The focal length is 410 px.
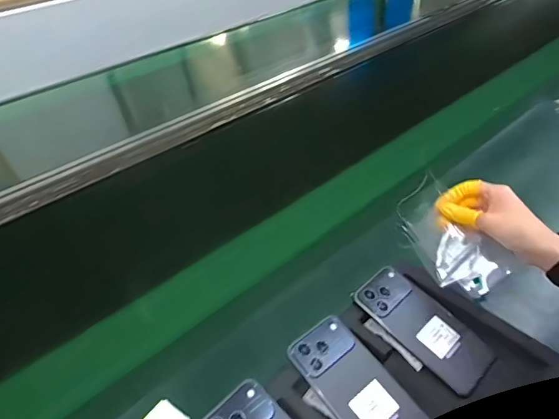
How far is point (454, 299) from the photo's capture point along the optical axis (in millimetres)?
517

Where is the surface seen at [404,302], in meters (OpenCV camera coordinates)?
(0.157, 0.116, 0.519)

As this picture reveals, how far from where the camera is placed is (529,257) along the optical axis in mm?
454

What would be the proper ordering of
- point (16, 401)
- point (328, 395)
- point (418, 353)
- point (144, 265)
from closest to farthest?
point (328, 395), point (418, 353), point (16, 401), point (144, 265)

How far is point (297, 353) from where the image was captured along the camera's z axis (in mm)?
459

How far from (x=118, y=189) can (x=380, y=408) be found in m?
0.654

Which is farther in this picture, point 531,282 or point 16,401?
point 16,401

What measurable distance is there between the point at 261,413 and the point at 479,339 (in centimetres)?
26.9

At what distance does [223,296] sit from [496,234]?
24.47 inches

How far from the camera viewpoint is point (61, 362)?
70.4cm

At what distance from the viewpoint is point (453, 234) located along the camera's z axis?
0.526 meters

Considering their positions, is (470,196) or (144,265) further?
(144,265)

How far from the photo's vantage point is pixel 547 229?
44.5cm

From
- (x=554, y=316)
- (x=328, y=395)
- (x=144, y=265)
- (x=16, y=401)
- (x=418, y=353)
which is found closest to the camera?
(x=328, y=395)

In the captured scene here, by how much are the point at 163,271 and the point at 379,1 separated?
1634mm

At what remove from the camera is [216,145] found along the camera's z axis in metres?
0.912

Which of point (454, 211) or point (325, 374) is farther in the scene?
point (454, 211)

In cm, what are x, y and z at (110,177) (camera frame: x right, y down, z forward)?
(-34.4, -6.5, 83.9)

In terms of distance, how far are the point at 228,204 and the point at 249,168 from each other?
9.6 cm

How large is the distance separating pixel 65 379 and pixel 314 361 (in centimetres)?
47.9

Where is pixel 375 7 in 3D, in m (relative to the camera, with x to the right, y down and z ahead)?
(0.449, -0.943, 1.929)

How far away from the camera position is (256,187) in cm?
97.1

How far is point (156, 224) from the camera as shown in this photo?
0.896m
